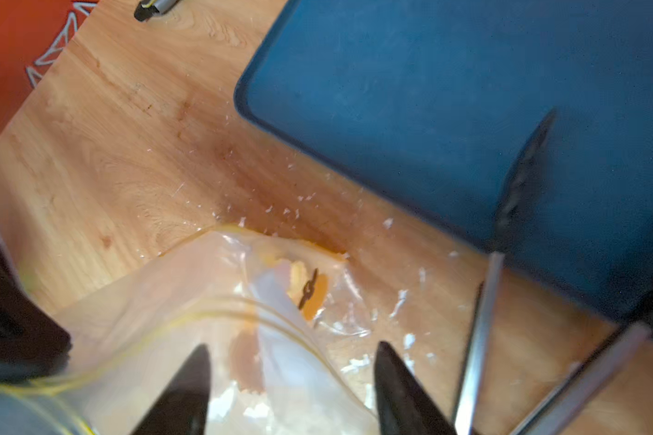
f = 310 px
Input: Which way must you shift to be aligned with the blue tray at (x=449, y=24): left or right?
a: left
b: right
Output: b: right
Input: I need the approach-axis distance from the fingertips to the blue tray.
a: 25 cm
b: 15 cm
Output: a: 25 cm
